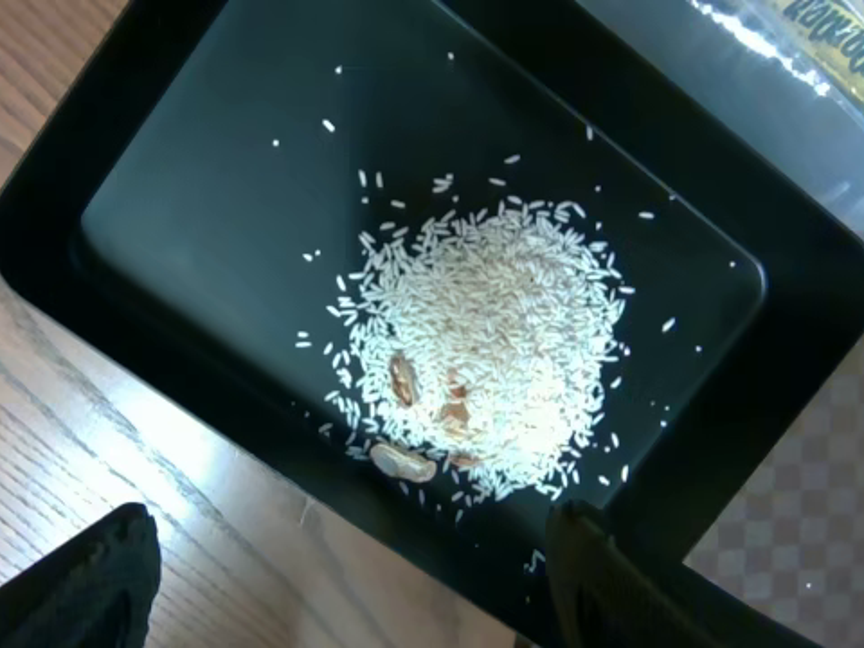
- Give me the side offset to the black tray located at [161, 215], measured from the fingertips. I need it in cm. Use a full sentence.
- The left-right offset of the black tray located at [161, 215] with respect to the end effector is 7.3 cm left.
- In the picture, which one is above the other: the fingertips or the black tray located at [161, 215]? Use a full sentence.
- The black tray located at [161, 215] appears above the fingertips in the picture.
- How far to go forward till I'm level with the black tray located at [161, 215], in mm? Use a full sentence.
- The approach-axis offset between the TCP and the black tray located at [161, 215] is 153 mm.
